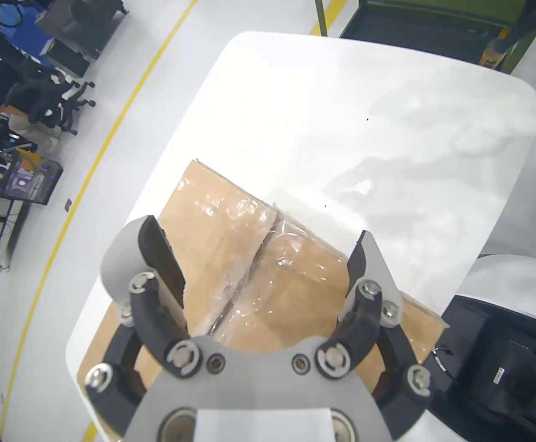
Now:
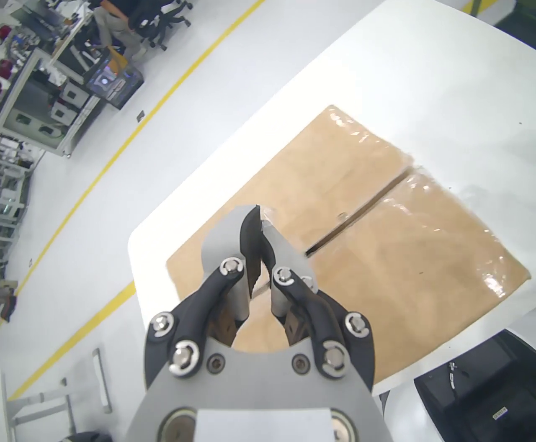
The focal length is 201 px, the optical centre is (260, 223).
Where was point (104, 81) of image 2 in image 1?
[22, 182]
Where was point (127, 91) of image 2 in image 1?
[49, 185]
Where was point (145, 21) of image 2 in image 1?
[48, 112]
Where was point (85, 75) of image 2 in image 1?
[1, 183]
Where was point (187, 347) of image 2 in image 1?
on the gripper
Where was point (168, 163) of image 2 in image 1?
[108, 242]
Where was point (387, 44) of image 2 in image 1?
[236, 88]
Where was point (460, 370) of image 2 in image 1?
[442, 350]
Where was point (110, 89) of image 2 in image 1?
[30, 188]
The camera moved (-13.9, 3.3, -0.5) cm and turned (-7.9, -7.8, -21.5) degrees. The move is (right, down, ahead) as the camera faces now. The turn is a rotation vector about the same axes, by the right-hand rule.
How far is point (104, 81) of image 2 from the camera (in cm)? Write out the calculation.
Match in image 1: (22, 182)
Lens distortion: too large to triangulate
Estimated depth ≈ 201.8 cm
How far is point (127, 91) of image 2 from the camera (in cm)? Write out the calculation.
Match in image 1: (49, 185)
Lens distortion: too large to triangulate
Estimated depth ≈ 217.0 cm
